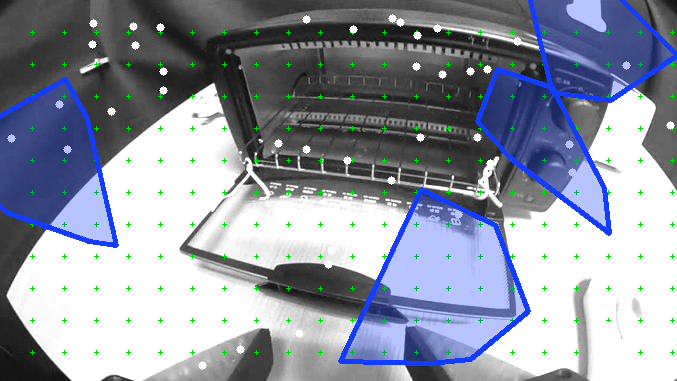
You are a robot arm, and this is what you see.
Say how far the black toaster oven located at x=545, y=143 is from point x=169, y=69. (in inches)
roughly 37.1in
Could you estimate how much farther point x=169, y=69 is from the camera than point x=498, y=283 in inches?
roughly 19.8in
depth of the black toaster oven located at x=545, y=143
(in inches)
roughly 7.5in
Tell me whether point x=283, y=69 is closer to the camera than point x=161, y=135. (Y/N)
Y
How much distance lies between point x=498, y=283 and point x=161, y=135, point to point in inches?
roughly 23.6in
